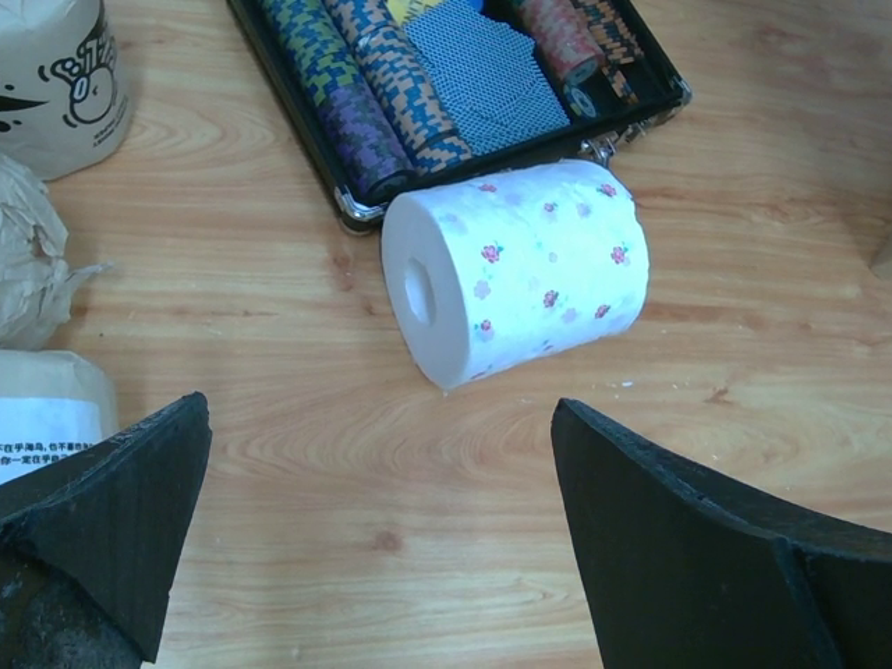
1. Is the white roll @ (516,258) narrow enough for the robot's fingers, which open to 69 millimeters?
nope
2. Camera directions only: what left/right, up/down and forward/back move takes the white roll @ (516,258) to the black case @ (590,138)? Roughly is fine.
79 millimeters right, 102 millimeters up and 122 millimeters forward
